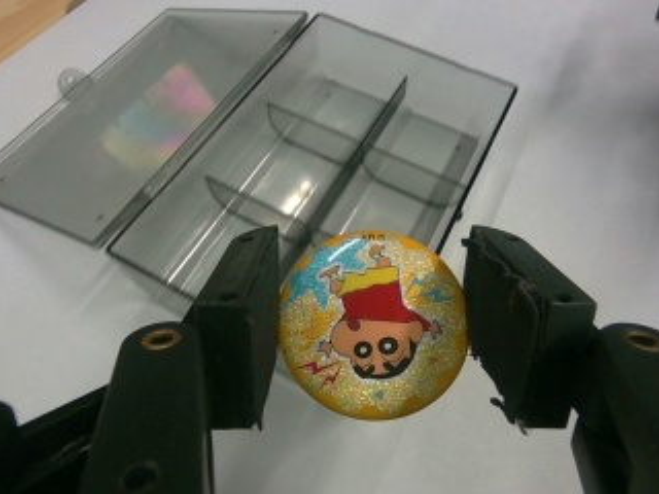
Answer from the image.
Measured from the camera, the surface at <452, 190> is 232 millimeters away.
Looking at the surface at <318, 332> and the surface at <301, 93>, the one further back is the surface at <301, 93>.
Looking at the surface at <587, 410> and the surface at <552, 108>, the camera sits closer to the surface at <587, 410>.
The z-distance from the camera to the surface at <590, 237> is 246 millimeters.
